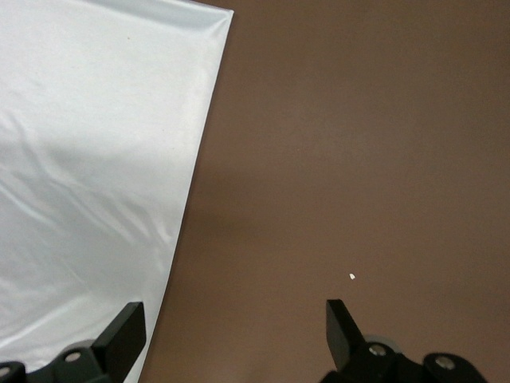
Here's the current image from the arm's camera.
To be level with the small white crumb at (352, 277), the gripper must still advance 35 cm.
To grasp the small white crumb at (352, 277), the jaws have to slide right.
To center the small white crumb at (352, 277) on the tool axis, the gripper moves 18 cm to the right and 13 cm down.
